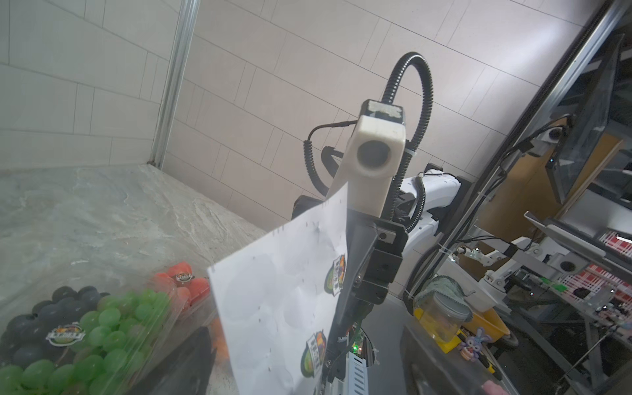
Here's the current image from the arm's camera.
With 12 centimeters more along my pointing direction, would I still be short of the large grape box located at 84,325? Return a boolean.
false

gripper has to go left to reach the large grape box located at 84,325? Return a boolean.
true

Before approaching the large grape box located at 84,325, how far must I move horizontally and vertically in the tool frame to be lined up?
left by 22.7 centimeters and down by 11.4 centimeters

